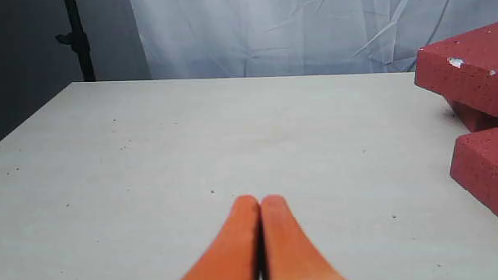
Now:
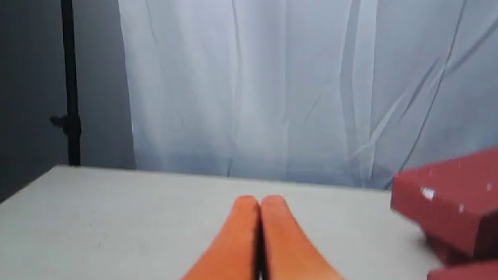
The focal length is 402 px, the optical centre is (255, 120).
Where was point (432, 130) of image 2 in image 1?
[459, 1]
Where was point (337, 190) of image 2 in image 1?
[357, 77]
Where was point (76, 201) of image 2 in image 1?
[97, 114]
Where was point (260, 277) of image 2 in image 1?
on the gripper
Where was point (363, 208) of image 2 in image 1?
[385, 91]
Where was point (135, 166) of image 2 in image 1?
[150, 77]
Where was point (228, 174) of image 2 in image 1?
[244, 75]
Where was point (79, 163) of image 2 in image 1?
[93, 77]
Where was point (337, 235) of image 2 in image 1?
[359, 119]
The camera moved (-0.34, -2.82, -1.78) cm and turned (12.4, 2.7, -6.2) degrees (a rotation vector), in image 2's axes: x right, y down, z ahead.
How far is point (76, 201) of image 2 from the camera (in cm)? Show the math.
Same point in image 1: (97, 114)
Lens distortion: small
With the camera's turn undone = (97, 114) rotated by (-12.4, -2.7, 6.2) degrees = (69, 184)
Disparity in y = 184 - 201 = -17 px
Pixels from centre = 184 - 120 = 64 px
Depth = (focal length · move down - pixels from centre · move ahead) / disparity = (402 · (-2.82) - 64 · (-1.78)) / (-17) = (-1133.64 - (-113.92)) / (-17) = -1019.72 / (-17) = 60.0 cm
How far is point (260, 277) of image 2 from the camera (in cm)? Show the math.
Same point in image 1: it moves with the camera, so can't triangulate
Estimated depth ≈ 10.5 cm
